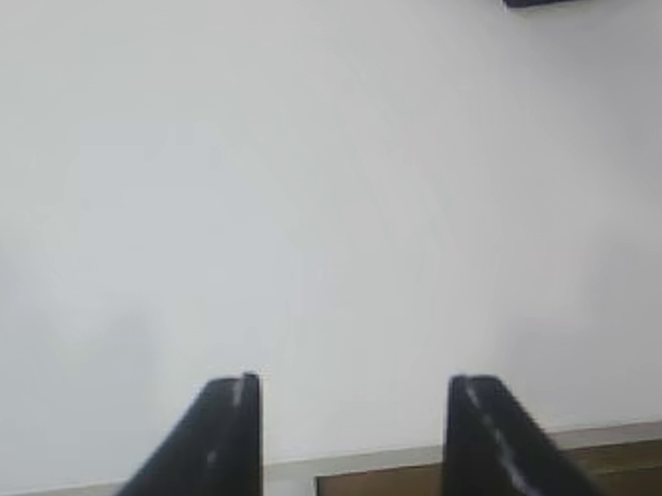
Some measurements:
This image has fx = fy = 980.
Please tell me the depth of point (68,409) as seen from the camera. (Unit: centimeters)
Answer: Roughly 35.5 cm.
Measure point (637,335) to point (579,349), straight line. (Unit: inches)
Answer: Roughly 0.9 in.
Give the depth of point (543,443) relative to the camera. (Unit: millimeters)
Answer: Roughly 100 mm.
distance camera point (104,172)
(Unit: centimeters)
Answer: Roughly 41.3 cm.
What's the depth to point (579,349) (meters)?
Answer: Roughly 0.353 m.
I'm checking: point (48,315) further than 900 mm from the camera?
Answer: No.
